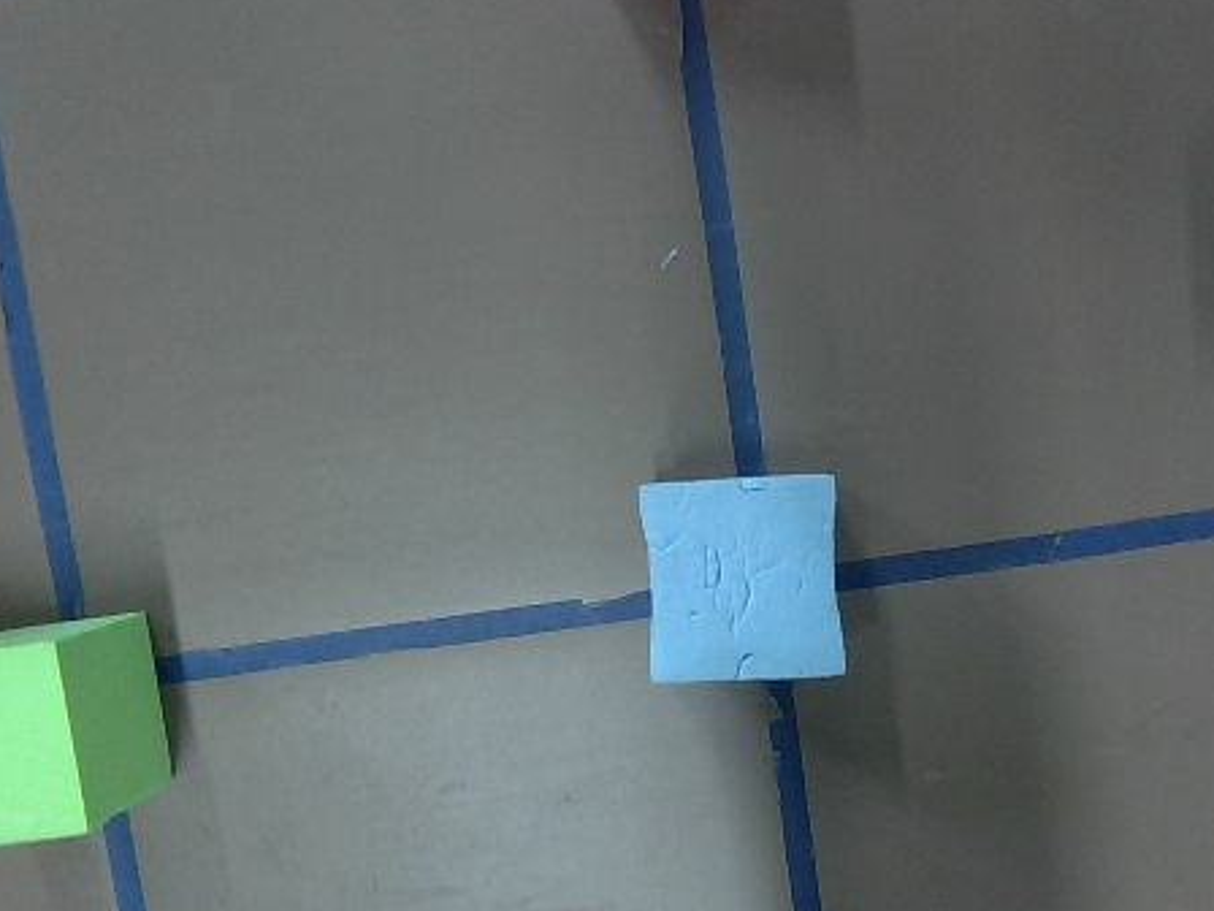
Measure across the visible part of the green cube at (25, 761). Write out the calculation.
Physical span ≈ 6.6 cm
Edge pixels: (4, 634), (39, 840)
Span in the image = √((39 - 4)² + (840 - 634)²) = 209 px
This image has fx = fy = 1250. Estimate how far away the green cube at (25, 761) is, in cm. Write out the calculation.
Depth = focal length · physical span / span in the image = 1250 · 6.6 / 209 = 39.5 cm
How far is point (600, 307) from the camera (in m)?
0.425
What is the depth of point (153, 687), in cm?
44.1
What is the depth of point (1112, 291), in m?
0.420
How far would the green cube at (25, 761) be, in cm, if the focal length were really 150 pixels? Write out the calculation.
Depth = focal length · physical span / span in the image = 150 · 6.6 / 209 = 4.7 cm
